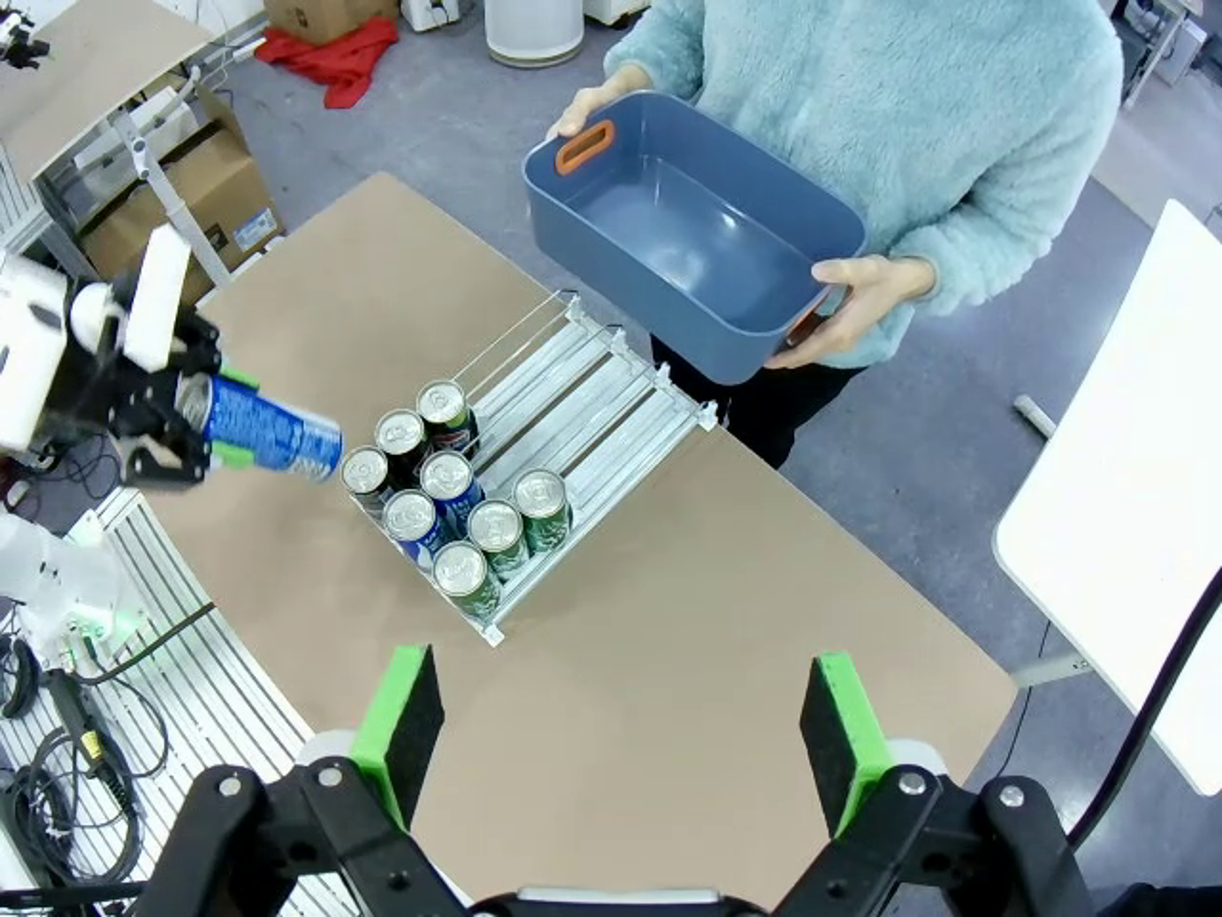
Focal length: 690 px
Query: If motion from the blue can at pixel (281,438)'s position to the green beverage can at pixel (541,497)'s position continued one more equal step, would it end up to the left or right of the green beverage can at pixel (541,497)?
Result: Right
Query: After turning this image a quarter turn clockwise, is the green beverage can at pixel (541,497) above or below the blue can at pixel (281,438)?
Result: Below
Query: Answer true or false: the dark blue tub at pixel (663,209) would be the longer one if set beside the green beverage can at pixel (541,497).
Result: True
